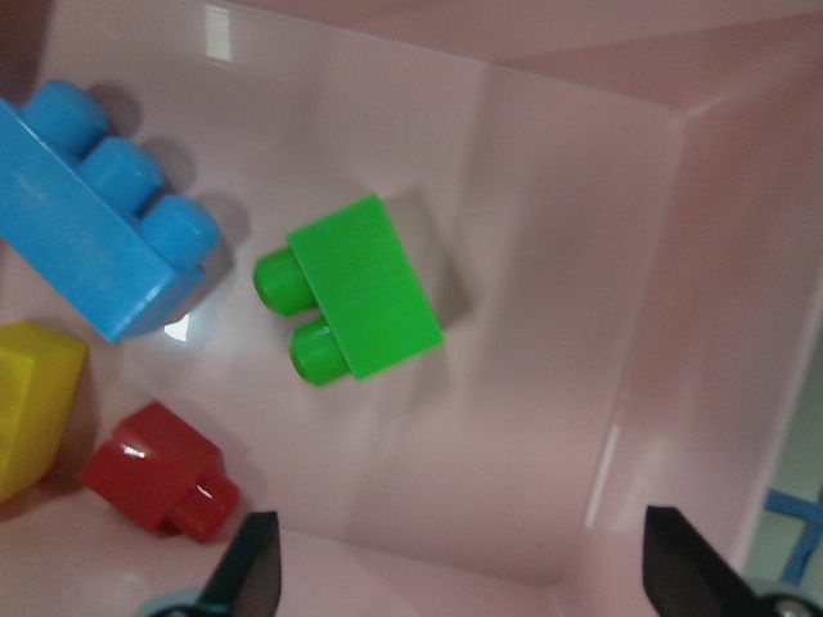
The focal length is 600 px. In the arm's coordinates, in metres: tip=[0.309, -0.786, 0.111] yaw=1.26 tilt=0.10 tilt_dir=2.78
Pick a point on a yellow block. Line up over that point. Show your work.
Yellow block: at (41, 360)
Going straight down, the gripper lands at: (440, 434)
Gap right in the picture ~ -0.154 m
Gap up in the picture ~ 0.040 m
Picture right, in the arm's axes = (cos(yaw), sin(yaw)) = (cos(1.26), sin(1.26)) = (0.306, 0.952)
Picture up, in the arm's axes = (-sin(yaw), cos(yaw)) = (-0.952, 0.306)
Move = gap right * picture right + gap up * picture up = -0.154 * (0.306, 0.952) + 0.040 * (-0.952, 0.306) = (-0.085, -0.134) m
Target = tip + move = (0.309, -0.786) + (-0.085, -0.134) = (0.224, -0.920) m
Length of the move = sqrt((-0.085)**2 + (-0.134)**2) = 0.159 m
Lined up before the move (within 0.02 m)? 0.159 >= 0.02, so no
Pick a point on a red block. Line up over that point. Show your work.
Red block: at (156, 469)
Going straight down, the gripper lands at: (440, 434)
Gap right in the picture ~ -0.115 m
Gap up in the picture ~ -0.005 m
Picture right, in the arm's axes = (cos(yaw), sin(yaw)) = (cos(1.26), sin(1.26)) = (0.306, 0.952)
Picture up, in the arm's axes = (-sin(yaw), cos(yaw)) = (-0.952, 0.306)
Move = gap right * picture right + gap up * picture up = -0.115 * (0.306, 0.952) + (-0.005) * (-0.952, 0.306) = (-0.030, -0.111) m
Target = tip + move = (0.309, -0.786) + (-0.030, -0.111) = (0.279, -0.897) m
Length of the move = sqrt((-0.030)**2 + (-0.111)**2) = 0.115 m
Lined up before the move (within 0.02 m)? 0.115 >= 0.02, so no
